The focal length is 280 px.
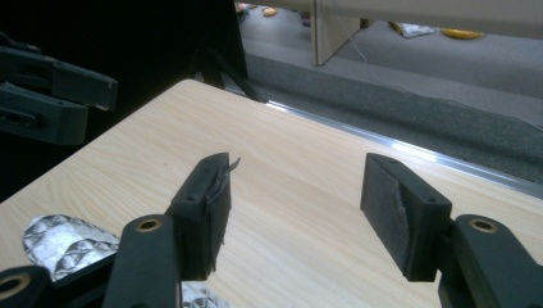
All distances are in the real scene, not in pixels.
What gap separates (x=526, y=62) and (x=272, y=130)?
1765 millimetres

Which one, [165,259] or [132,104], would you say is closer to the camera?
[165,259]

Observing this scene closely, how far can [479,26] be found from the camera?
1.178 meters

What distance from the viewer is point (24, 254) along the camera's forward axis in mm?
382

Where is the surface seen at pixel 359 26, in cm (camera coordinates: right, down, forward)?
(61.6, -89.0, 193.6)

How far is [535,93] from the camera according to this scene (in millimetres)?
1323

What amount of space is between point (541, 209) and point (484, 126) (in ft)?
3.698

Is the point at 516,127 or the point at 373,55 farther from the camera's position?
the point at 373,55

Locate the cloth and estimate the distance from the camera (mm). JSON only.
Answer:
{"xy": [60, 244], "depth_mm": 147}

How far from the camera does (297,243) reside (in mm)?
336

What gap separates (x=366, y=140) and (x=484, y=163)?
974mm

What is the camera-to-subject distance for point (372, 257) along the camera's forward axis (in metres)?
0.312

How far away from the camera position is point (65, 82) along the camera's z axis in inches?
7.77

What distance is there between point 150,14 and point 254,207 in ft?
3.854

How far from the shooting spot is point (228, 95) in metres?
0.574

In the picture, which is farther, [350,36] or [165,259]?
[350,36]

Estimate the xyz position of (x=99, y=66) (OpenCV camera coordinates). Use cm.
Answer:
(-68.0, -34.7, 109.5)

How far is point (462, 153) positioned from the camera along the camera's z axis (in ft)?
3.785
